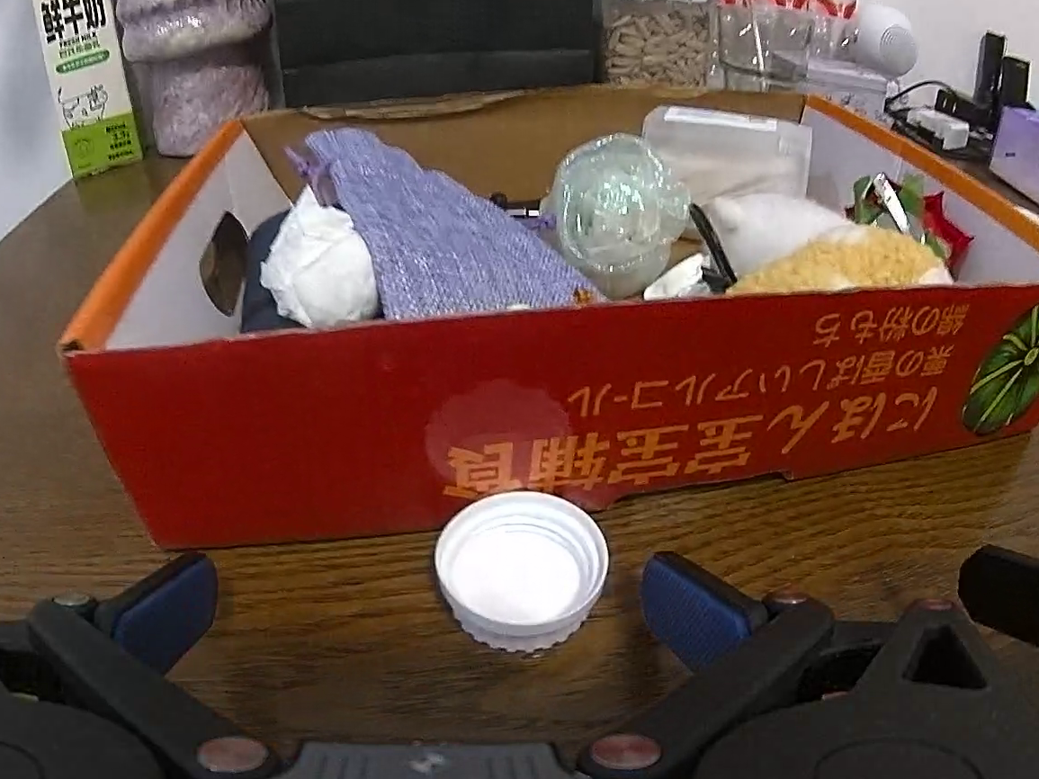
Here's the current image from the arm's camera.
- how wide is the white bottle cap, more than 1.8 cm? Return a boolean.
- True
- Could you check which is nearer to the camera, the plush toy or the milk carton?
- The plush toy
- Which one is more in the foreground, the white bottle cap or the purple knit pouch?
- The white bottle cap
- If I'm looking through this camera, how far away is the red cardboard box?
- 15.9 cm
